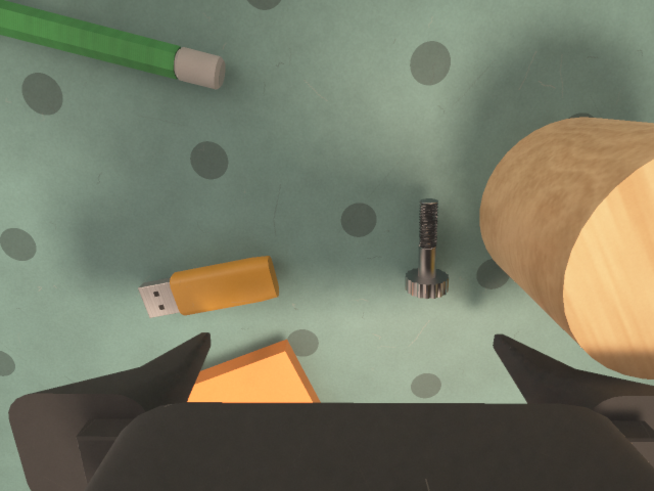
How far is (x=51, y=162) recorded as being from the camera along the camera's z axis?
13.2cm

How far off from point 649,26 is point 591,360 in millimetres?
116

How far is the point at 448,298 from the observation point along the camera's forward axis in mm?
150

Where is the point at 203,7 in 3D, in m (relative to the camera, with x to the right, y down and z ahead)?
(-0.035, -0.068, 0.117)

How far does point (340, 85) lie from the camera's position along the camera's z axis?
0.408 ft

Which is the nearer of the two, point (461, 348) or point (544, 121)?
point (544, 121)

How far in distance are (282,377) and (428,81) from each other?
113mm

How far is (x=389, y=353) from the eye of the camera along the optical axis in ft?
0.518

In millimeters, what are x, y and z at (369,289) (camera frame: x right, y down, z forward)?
(15, 16, 148)

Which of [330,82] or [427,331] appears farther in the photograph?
[427,331]

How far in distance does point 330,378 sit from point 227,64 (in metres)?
0.118

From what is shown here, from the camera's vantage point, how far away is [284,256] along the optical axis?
0.471ft

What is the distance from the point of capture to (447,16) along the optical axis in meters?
0.118

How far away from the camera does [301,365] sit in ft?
0.524

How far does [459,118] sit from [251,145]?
6.6cm

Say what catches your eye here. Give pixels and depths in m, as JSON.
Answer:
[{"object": "plug", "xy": [212, 287], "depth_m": 0.138}, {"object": "bolt", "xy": [426, 272], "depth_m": 0.135}, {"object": "pencil", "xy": [110, 45], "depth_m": 0.113}, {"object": "cylinder", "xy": [581, 233], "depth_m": 0.086}]

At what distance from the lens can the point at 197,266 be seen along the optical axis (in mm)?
145
